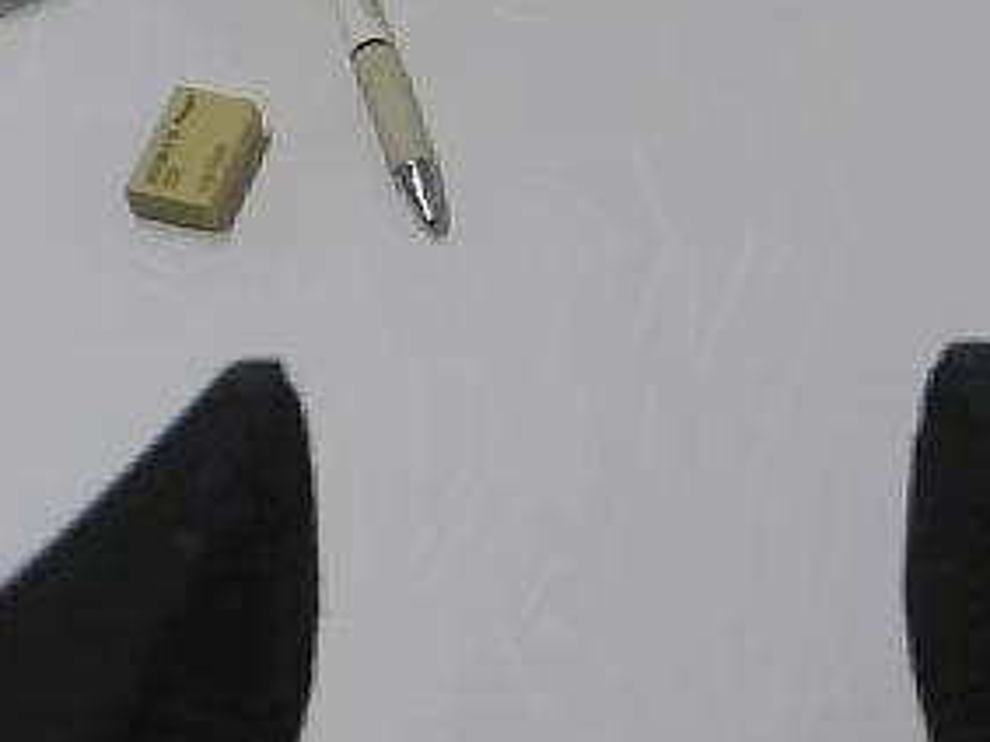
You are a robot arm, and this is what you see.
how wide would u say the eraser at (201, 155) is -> 2.5 cm
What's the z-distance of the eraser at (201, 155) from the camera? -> 40.1 cm
